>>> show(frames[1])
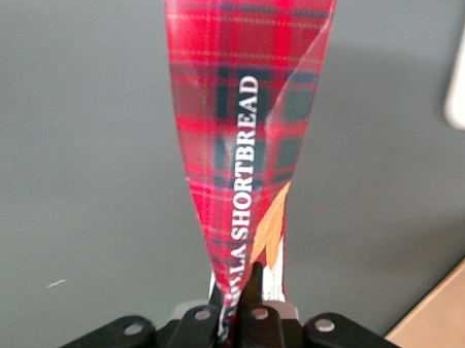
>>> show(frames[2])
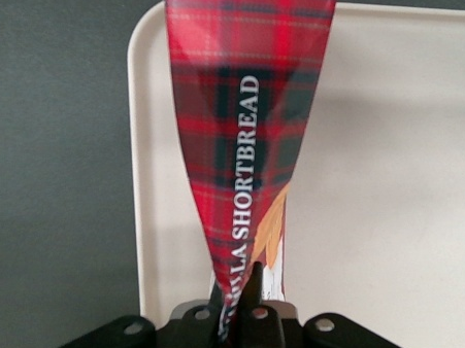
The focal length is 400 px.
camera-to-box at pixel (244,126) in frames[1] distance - 99 mm
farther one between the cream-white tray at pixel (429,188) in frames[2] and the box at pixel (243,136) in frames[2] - the cream-white tray
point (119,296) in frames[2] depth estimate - 257 mm
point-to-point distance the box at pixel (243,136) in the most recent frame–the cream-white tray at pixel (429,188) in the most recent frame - 203 mm
